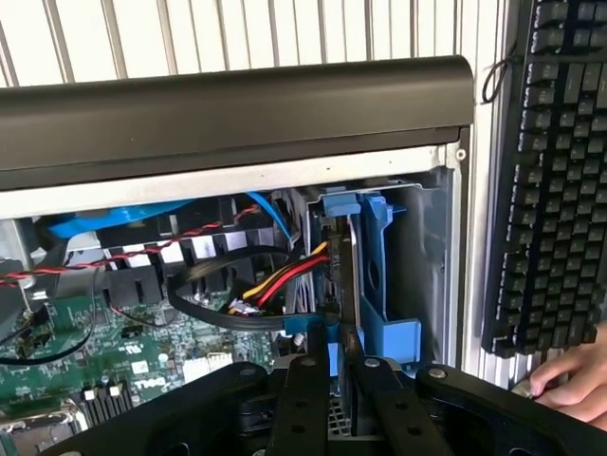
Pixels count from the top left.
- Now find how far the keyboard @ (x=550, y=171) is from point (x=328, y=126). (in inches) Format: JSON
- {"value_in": 11.1}
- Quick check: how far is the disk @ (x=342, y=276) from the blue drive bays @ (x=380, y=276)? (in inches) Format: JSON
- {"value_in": 1.6}
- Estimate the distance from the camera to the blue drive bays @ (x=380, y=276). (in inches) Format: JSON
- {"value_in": 8.9}
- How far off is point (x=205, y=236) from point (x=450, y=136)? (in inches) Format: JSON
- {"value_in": 5.7}
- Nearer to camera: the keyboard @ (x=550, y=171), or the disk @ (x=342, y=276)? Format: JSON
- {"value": "disk"}
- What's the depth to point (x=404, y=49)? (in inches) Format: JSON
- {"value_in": 12.7}
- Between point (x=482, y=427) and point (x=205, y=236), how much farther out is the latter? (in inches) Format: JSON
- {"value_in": 5.3}
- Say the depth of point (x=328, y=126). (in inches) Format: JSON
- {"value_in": 6.1}
